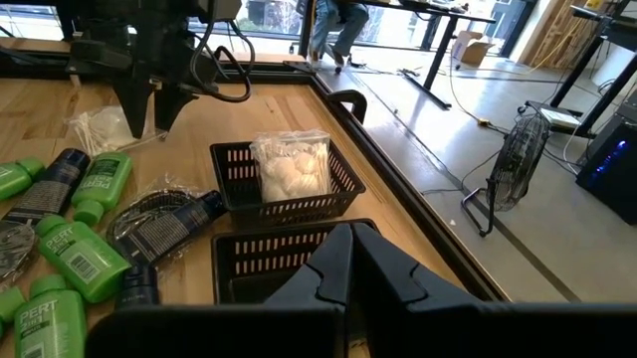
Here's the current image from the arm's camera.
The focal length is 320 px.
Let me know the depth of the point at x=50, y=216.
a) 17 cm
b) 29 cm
b
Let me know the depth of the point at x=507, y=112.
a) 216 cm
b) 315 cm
b
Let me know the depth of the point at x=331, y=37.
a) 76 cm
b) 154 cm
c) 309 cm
c
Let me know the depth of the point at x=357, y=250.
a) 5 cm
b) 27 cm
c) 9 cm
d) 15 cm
c
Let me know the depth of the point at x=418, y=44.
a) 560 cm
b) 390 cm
b
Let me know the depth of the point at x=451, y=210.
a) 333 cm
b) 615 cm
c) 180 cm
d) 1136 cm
c
